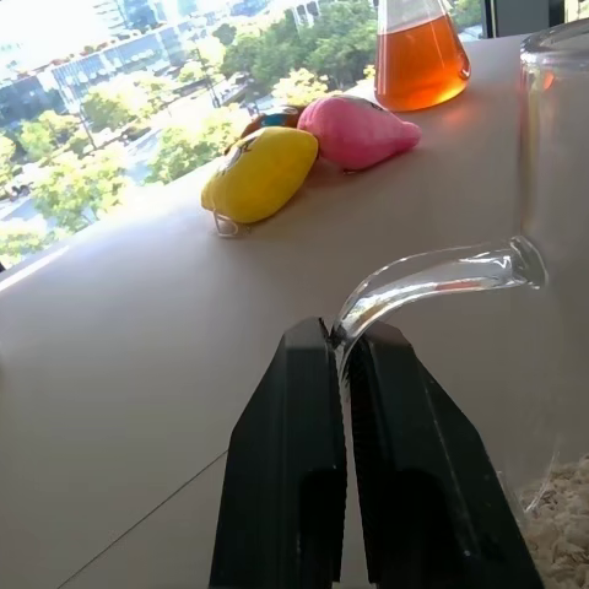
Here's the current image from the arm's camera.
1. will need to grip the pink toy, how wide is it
5.7cm
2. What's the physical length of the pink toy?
8.3cm
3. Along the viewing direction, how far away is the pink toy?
38.3cm
